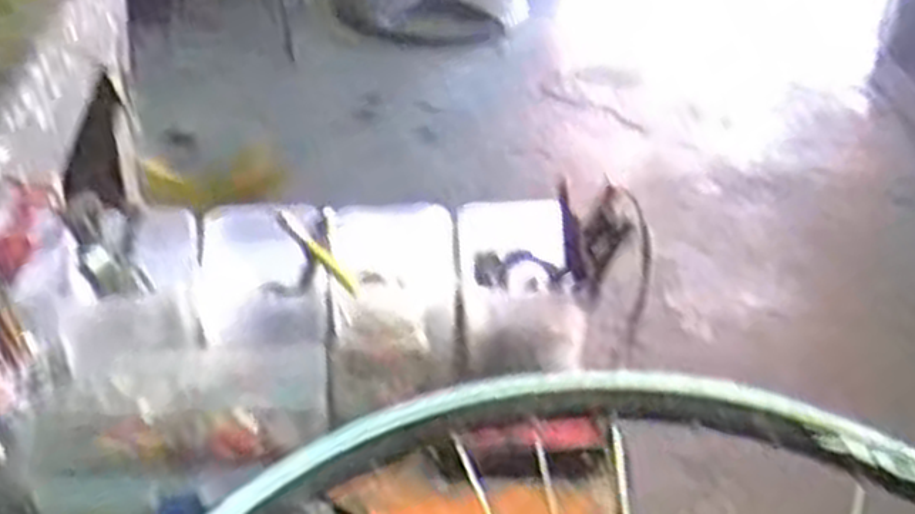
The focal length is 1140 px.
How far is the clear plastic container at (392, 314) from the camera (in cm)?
80.4
